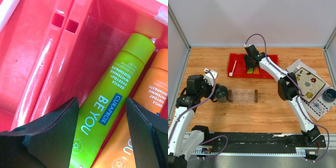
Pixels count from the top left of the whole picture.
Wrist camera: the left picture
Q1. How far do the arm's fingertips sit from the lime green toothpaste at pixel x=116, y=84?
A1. 1.1 in.

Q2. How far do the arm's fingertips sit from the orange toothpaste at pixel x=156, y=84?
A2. 2.3 in.

